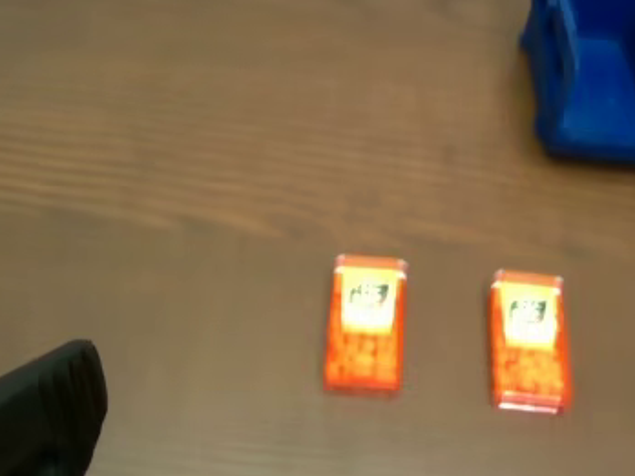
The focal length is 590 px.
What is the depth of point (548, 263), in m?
0.339
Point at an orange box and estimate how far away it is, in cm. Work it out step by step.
Location: (365, 318)
Endpoints: (329, 322), (402, 325)
Span in pixels = sqrt((402 - 329)^2 + (325 - 322)^2) = 73 px
Actual span: about 3.6 cm
Depth = focal length * actual span / span in pixels = 590 * 3.6 / 73 = 29.1 cm
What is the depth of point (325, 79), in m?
0.427
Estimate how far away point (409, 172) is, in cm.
37.4
